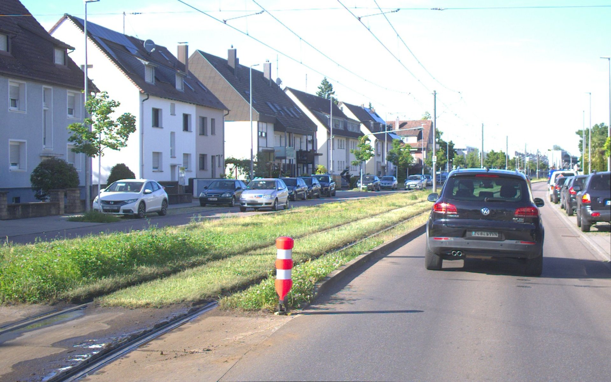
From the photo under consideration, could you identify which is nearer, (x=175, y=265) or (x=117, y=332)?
(x=117, y=332)

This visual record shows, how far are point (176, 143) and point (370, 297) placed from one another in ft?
200

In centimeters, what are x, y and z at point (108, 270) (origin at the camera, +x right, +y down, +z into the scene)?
(-257, 109, 1438)

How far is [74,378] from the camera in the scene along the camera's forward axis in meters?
8.13

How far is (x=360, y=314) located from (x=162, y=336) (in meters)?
2.53

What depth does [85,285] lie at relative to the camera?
13.3 m

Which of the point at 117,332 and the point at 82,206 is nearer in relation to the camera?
the point at 117,332

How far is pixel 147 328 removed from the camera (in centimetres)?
1061

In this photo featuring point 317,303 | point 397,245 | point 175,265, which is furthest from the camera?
point 397,245

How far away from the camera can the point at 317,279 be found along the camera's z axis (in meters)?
13.9

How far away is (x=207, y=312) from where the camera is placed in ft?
39.1

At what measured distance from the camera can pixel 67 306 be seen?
12.2 metres

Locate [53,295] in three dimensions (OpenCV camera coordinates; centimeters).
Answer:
(-284, 122, 1241)

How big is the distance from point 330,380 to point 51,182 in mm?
42034

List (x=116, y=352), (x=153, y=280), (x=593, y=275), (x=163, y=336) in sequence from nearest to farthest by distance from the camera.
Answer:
(x=116, y=352), (x=163, y=336), (x=153, y=280), (x=593, y=275)

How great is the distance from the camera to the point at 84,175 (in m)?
49.5

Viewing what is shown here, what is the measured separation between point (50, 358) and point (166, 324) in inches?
78.6

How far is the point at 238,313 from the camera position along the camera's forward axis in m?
11.6

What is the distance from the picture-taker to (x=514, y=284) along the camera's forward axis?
629 inches

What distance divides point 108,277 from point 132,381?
642 cm

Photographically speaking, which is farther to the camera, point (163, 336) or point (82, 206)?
point (82, 206)

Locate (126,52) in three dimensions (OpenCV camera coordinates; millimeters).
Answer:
(-11531, -8699, 71037)

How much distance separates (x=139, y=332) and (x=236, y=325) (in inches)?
42.7
